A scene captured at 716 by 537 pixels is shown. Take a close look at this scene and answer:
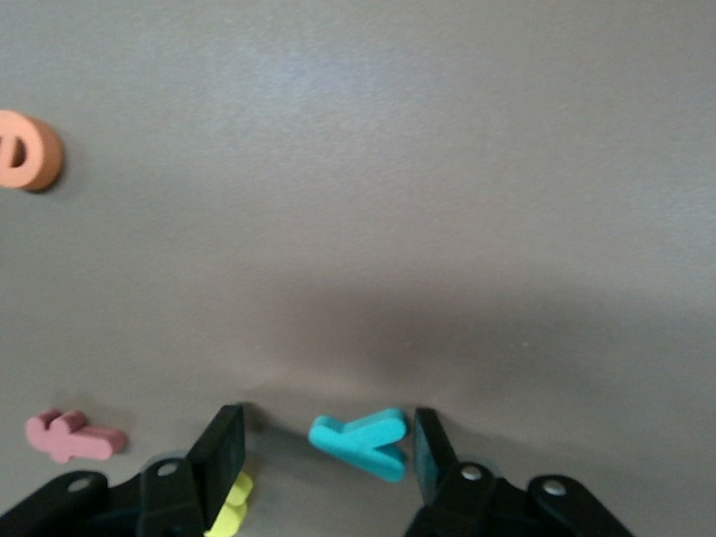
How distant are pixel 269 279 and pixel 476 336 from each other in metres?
0.074

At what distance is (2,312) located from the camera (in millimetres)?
162

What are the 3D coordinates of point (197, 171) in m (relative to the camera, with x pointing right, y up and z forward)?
(-0.056, 0.034, 0.148)

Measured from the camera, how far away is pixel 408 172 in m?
0.141

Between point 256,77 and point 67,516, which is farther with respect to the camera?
point 256,77

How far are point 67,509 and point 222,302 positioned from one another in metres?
0.073

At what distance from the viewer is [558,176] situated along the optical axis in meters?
0.137

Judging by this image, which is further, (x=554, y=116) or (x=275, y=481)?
(x=275, y=481)

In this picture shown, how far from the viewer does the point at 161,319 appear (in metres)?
0.156

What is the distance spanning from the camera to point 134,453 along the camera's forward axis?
16.5 centimetres

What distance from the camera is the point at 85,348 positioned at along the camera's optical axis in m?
0.161

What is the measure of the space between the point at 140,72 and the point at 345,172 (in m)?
0.078

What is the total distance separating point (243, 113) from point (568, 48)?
0.344ft

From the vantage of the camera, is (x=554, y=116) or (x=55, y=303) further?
(x=55, y=303)

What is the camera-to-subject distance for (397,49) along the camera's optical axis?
0.137m

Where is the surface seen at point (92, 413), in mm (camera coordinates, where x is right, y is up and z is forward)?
(-103, -55, 164)

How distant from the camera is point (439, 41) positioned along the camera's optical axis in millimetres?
135

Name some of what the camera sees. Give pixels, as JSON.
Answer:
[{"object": "yellow letter", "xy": [229, 508]}]
